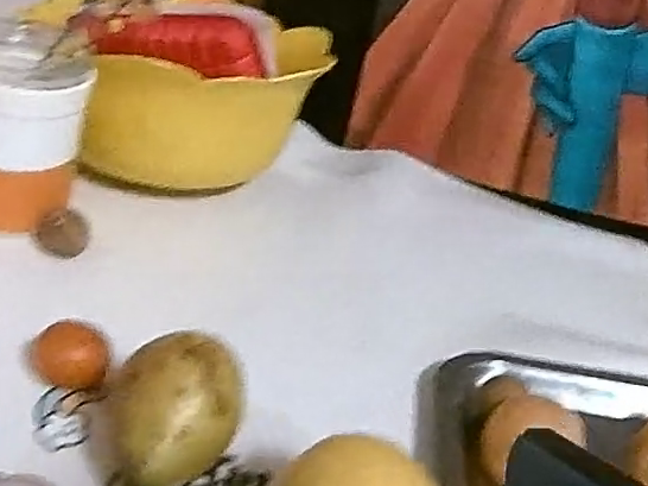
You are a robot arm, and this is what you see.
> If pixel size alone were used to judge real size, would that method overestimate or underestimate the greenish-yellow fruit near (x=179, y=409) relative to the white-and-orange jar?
overestimate
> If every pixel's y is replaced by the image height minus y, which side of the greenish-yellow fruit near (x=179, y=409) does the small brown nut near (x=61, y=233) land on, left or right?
left
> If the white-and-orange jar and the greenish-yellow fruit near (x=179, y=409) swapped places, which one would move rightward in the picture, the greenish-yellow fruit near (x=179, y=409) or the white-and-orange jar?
the white-and-orange jar
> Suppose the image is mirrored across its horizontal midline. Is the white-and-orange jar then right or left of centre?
left
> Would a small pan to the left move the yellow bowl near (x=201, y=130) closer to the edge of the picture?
no
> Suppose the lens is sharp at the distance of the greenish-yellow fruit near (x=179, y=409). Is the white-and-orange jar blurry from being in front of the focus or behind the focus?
behind the focus
